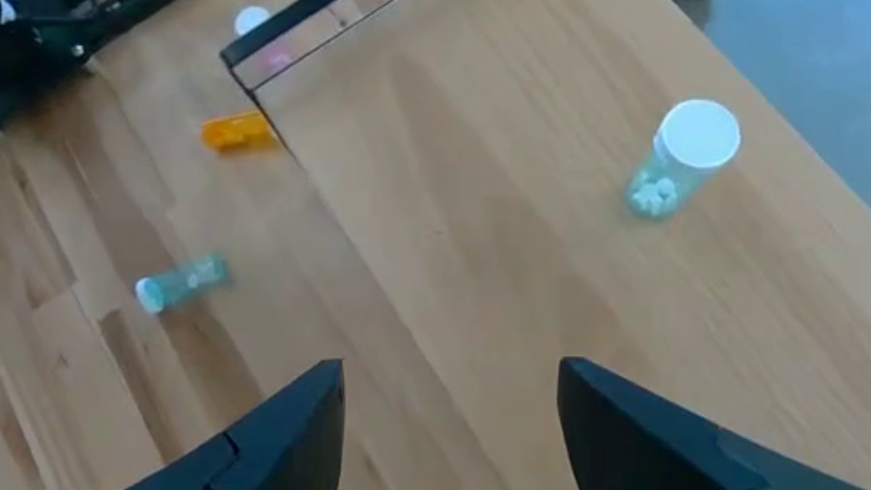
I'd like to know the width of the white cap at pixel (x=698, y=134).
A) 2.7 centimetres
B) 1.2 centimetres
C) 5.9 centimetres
A) 2.7 centimetres
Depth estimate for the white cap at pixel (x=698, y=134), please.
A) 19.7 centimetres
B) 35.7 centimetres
A) 19.7 centimetres
